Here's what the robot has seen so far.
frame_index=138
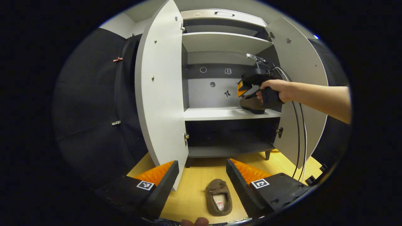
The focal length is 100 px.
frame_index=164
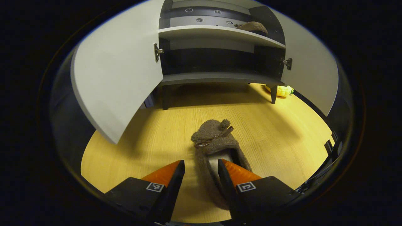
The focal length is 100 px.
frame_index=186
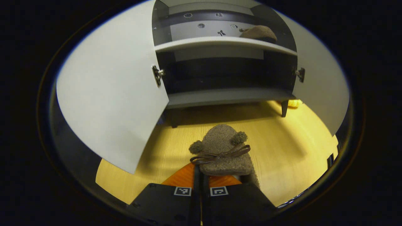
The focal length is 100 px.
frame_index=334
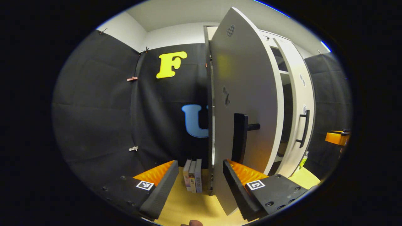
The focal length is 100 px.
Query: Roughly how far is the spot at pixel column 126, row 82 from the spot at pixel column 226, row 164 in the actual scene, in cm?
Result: The distance is about 97.0 cm.
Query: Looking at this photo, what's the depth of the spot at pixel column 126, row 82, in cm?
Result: I'd say 66.7 cm.
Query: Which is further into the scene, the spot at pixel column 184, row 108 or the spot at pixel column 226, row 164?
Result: It's the spot at pixel column 184, row 108.
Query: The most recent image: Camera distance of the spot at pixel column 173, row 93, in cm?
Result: About 82.4 cm from the camera.
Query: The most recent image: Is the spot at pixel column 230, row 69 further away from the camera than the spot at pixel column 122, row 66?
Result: nope
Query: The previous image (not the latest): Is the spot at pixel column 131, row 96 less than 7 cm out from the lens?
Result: nope
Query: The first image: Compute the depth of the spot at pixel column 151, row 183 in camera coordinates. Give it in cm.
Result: I'd estimate 6.8 cm.
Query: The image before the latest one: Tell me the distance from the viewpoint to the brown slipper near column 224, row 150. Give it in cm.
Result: Roughly 12.1 cm from the viewpoint.
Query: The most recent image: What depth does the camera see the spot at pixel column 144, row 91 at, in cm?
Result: Roughly 78.8 cm.
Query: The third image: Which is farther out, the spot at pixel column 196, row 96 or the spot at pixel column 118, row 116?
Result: The spot at pixel column 196, row 96 lies farther out.
